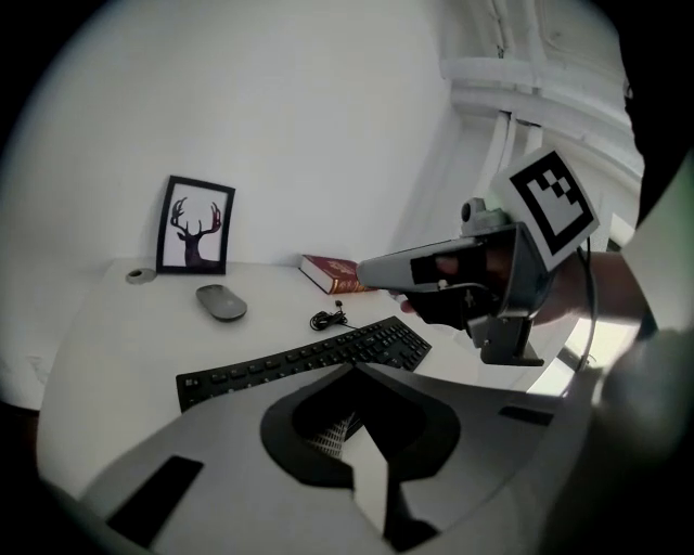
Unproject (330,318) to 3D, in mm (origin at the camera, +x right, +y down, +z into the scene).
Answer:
(-36, 76, 312)

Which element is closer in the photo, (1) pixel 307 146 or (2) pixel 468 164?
(1) pixel 307 146

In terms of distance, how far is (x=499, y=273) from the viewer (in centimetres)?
7.9

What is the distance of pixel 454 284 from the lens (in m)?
0.094

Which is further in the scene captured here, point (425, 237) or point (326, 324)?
point (425, 237)

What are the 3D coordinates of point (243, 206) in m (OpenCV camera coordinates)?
(-0.260, -0.180, 0.345)

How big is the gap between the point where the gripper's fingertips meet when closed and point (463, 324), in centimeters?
8.7

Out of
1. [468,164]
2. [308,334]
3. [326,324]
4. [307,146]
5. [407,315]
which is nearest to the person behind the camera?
[308,334]

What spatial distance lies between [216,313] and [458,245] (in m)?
0.299

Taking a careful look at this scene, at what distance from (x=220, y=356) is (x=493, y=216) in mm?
295

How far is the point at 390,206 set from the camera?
704 mm

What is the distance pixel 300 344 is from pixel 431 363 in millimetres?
274

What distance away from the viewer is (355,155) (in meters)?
0.463

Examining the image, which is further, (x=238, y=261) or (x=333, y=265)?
(x=333, y=265)

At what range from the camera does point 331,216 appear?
535 mm

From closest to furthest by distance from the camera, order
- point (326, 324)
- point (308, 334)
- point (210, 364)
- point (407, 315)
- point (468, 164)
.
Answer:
point (210, 364) → point (308, 334) → point (326, 324) → point (407, 315) → point (468, 164)

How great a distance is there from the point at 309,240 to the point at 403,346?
41.9cm

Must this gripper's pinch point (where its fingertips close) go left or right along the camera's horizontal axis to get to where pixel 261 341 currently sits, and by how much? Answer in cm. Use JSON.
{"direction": "left", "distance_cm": 13.3}

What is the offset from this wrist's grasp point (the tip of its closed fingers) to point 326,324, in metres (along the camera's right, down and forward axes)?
(-0.048, 0.031, 0.187)

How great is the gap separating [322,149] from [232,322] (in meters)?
0.483

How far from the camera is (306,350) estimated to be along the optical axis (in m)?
0.207

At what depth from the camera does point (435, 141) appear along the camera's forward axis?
0.670m

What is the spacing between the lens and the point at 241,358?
17.3 centimetres

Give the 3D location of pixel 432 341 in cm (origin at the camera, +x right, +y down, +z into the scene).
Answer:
(22.7, 17.1, 40.2)

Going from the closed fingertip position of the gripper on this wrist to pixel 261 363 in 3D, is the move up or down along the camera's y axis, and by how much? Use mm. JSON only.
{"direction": "down", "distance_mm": 44}

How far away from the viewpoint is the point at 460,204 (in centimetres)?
83.7

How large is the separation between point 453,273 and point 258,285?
36.8 cm
